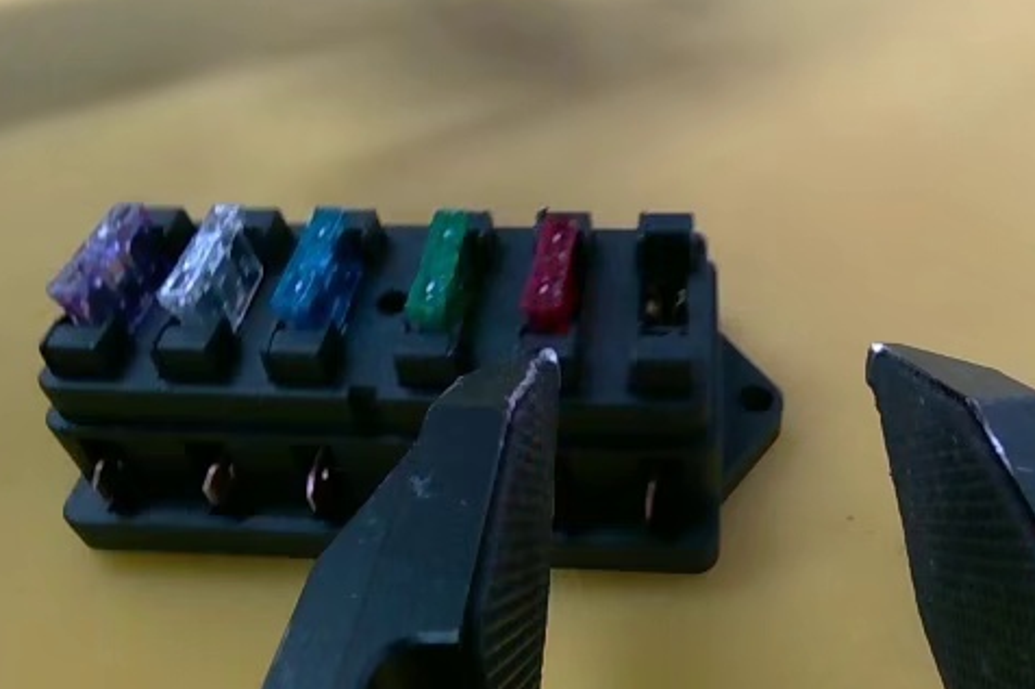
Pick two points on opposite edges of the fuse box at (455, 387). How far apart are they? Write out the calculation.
Actual span ~ 10.8 cm
Edge pixels: (40, 380), (779, 394)
Span in pixels = sqrt((779 - 40)**2 + (394 - 380)**2) = 739 px
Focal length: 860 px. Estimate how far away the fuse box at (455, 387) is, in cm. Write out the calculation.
Depth = focal length * actual span / span in pixels = 860 * 10.8 / 739 = 12.6 cm
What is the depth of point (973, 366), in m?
0.09
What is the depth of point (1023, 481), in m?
0.07
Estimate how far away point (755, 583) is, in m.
0.12
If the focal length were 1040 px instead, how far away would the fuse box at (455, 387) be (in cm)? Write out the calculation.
Depth = focal length * actual span / span in pixels = 1040 * 10.8 / 739 = 15.2 cm
